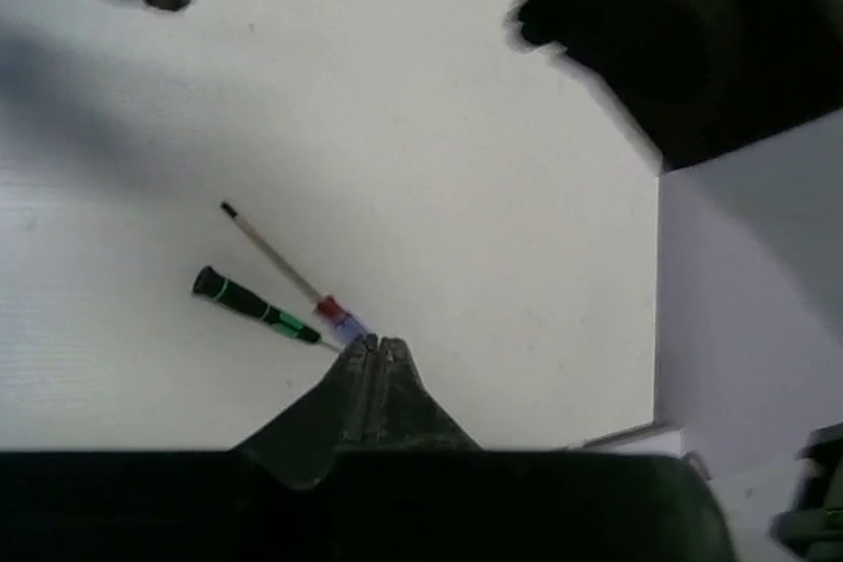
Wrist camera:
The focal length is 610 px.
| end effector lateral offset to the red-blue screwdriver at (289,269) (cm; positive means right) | -7.4 |
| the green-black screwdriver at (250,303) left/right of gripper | left |
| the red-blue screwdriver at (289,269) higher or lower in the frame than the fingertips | higher |
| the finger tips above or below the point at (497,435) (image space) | above |
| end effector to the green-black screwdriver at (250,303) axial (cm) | 15.9 |
